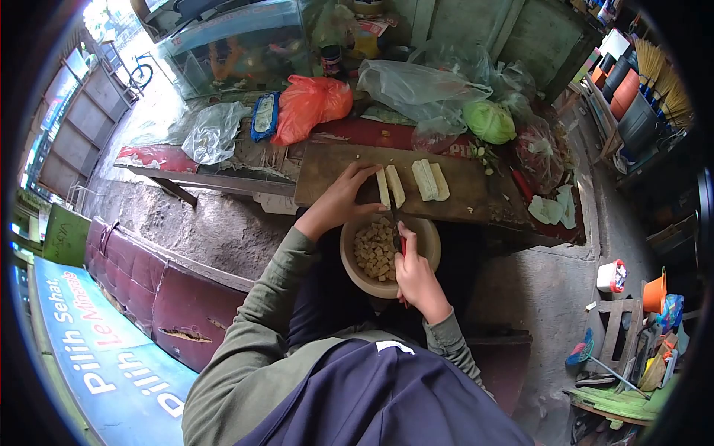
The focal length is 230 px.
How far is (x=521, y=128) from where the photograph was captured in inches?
18.91

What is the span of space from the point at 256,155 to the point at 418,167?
39.4 cm

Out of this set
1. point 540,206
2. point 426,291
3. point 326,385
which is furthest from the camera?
point 540,206

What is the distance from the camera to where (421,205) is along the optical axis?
452 millimetres

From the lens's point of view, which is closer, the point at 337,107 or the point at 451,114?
the point at 337,107

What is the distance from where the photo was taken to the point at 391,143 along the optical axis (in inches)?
20.93

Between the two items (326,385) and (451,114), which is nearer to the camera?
(326,385)

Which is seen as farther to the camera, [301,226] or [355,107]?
[355,107]

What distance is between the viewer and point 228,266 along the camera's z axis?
110.8 centimetres

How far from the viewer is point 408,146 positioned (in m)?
0.533

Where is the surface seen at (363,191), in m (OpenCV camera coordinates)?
(0.001, -0.068, 0.450)

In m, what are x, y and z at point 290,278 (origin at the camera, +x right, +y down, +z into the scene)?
(-0.124, 0.089, 0.365)

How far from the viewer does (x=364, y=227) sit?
584 millimetres

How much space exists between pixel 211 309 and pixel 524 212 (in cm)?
103.8

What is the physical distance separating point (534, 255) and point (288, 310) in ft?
4.639

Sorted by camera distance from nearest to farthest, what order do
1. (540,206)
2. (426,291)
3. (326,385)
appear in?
(326,385), (426,291), (540,206)

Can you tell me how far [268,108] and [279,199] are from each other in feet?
1.698

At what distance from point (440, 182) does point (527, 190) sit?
268mm

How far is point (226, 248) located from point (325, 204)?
40.57 inches

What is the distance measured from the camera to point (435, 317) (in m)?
0.333

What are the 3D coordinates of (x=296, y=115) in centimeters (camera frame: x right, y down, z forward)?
(-15.6, -25.7, 47.0)

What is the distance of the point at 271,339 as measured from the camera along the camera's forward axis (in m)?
0.301

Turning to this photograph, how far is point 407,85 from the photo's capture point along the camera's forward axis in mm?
448
